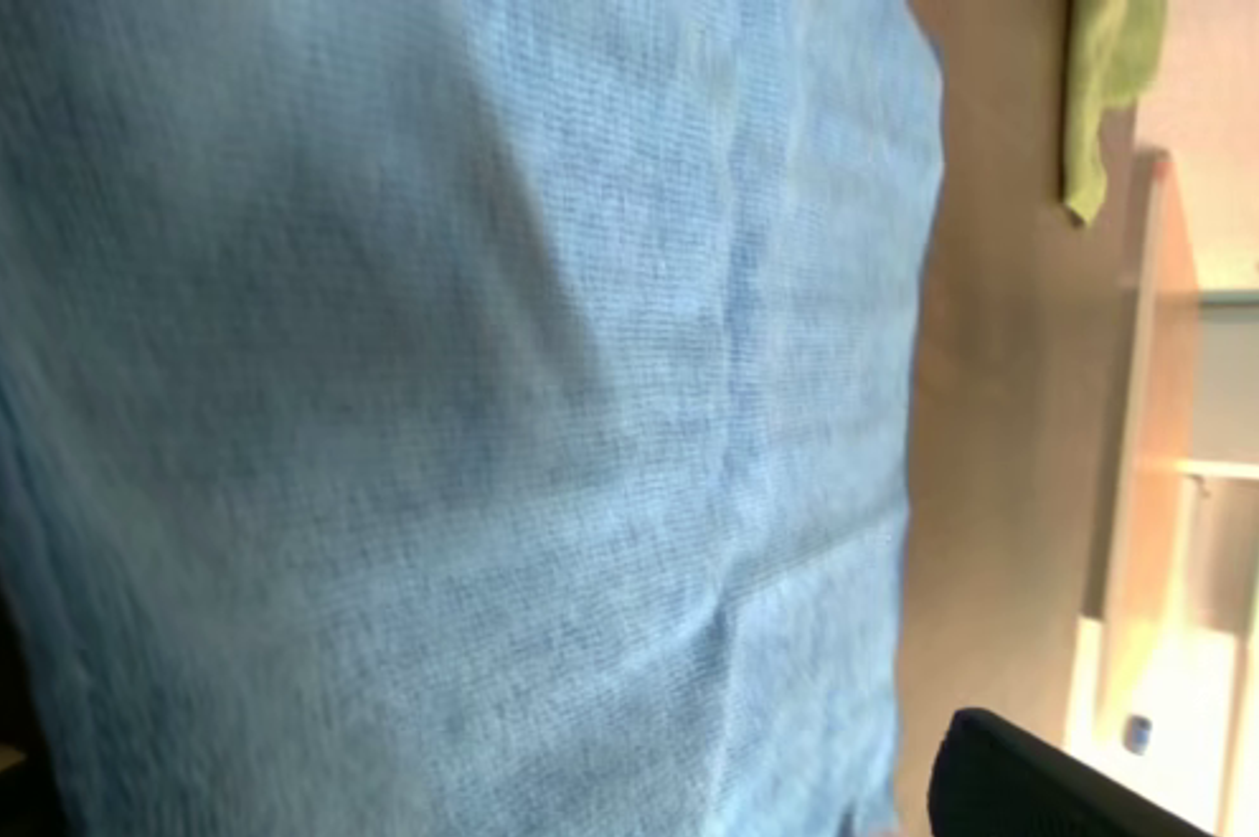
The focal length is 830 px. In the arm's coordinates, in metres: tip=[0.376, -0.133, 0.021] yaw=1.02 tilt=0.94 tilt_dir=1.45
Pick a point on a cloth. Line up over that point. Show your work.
Cloth: pixel (417, 282)
Going straight down, the gripper lands at: (360, 678)
Gap right in the image: about 0.012 m
Gap up in the image: about 0.055 m
Image right, in the arm's axes = (cos(yaw), sin(yaw)) = (cos(1.02), sin(1.02)) = (0.523, 0.852)
Image up, in the arm's axes = (-sin(yaw), cos(yaw)) = (-0.852, 0.523)
Move = gap right * image right + gap up * image up = 0.012 * (0.523, 0.852) + 0.055 * (-0.852, 0.523) = (-0.041, 0.039) m
Target = tip + move = (0.376, -0.133) + (-0.041, 0.039) = (0.335, -0.094) m
Length of the move = sqrt((-0.041)^2 + 0.039^2) = 0.057 m
Lined up already (within 0.02 m)? 0.057 >= 0.02, so no
